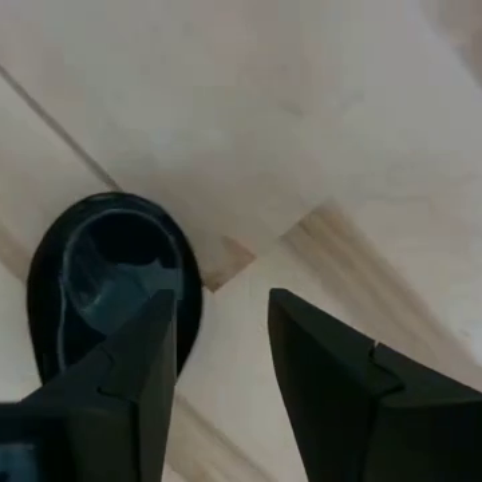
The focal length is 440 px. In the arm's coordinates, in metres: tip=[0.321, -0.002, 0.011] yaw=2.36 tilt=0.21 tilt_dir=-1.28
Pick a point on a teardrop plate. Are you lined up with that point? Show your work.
Teardrop plate: at (115, 288)
Spot straight below the gripper: (239, 284)
Gap right in the picture ≈ -0.035 m
Gap up in the picture ≈ -0.001 m
Picture right, in the arm's axes = (cos(yaw), sin(yaw)) = (cos(2.36), sin(2.36)) = (-0.710, 0.704)
Picture up, in the arm's axes = (-sin(yaw), cos(yaw)) = (-0.704, -0.710)
Move = gap right * picture right + gap up * picture up = -0.035 * (-0.710, 0.704) + (-0.001) * (-0.704, -0.710) = (0.026, -0.024) m
Target = tip + move = (0.321, -0.002) + (0.026, -0.024) = (0.347, -0.026) m
Distance to move = sqrt(0.026^2 + (-0.024)^2) = 0.035 m
Lined up (within 0.02 m)? 0.035 >= 0.02, so no
